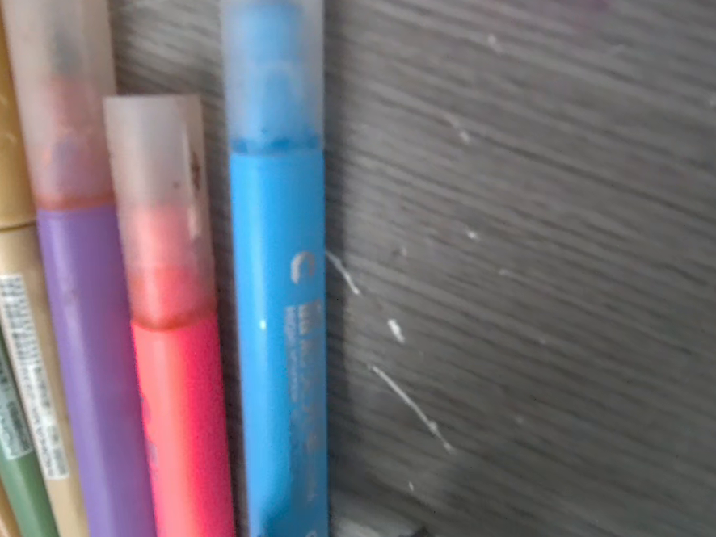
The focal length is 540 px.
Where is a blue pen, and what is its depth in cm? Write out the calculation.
Location: (278, 317)
Edges: (234, 263), (326, 262)
Size in the image = √((326 - 234)² + (263 - 262)²) = 92 px
Physical size ≈ 1.5 cm
Depth = focal length · physical size / size in the image = 540 · 1.5 / 92 = 8.8 cm
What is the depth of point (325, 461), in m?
0.099
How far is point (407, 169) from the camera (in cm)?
8.8
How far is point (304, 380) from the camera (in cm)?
9.0
